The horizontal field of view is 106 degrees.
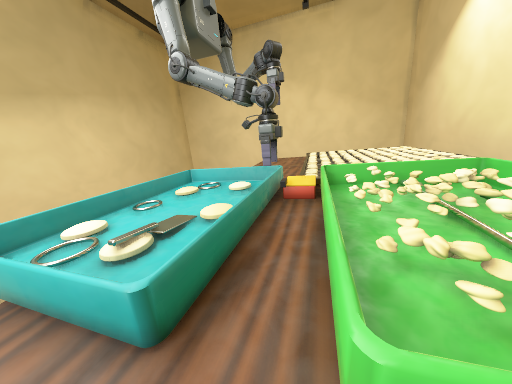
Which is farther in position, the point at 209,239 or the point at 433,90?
the point at 433,90

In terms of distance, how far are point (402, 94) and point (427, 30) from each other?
0.63 metres

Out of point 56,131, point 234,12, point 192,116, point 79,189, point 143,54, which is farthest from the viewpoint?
point 192,116

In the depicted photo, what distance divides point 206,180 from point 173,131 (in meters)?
2.47

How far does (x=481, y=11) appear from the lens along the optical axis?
135.7 centimetres

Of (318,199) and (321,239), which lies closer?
(321,239)

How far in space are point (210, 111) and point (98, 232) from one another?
10.000 ft

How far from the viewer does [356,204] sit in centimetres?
58.1

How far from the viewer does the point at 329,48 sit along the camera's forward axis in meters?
2.51

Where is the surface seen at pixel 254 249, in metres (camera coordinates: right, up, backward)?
(-0.003, -0.127, -0.423)

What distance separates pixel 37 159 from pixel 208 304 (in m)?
2.25

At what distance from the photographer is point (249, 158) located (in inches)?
127.93

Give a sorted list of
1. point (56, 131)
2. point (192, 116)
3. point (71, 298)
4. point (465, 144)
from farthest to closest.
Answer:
point (192, 116) > point (56, 131) > point (465, 144) > point (71, 298)

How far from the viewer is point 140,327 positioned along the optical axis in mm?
223

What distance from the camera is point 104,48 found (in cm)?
213.6

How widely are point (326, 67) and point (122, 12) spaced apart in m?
2.55

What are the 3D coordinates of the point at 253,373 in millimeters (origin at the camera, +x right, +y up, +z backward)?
(-3, -189, -200)

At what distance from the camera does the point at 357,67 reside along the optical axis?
2.49 meters

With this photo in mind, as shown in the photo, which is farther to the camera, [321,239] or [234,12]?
[234,12]

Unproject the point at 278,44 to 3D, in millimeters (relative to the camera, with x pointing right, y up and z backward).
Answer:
(98, 642, -835)

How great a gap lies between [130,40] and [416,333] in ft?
11.57

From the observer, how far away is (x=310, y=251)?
1.301 feet

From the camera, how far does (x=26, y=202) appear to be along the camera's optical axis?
5.083 feet
